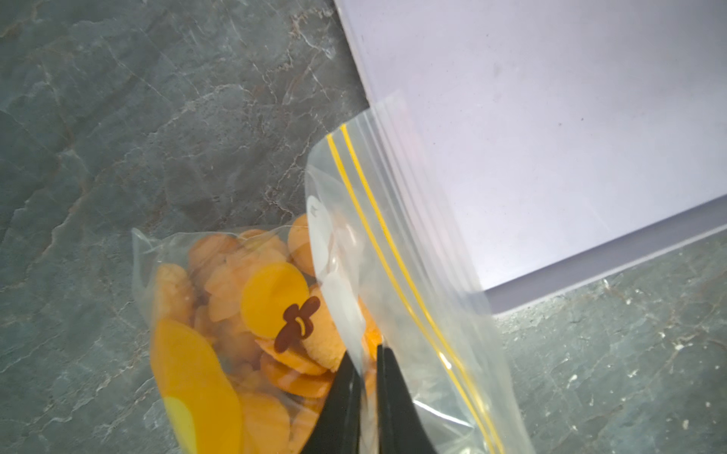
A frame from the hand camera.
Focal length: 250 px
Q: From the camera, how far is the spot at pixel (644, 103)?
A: 0.141 meters
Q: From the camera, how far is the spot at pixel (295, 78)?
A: 0.139 meters
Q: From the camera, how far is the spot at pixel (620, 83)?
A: 0.139 meters
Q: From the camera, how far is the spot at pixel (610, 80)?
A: 0.139 meters
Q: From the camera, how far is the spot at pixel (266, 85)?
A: 0.140 meters
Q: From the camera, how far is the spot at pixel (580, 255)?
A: 0.152 meters
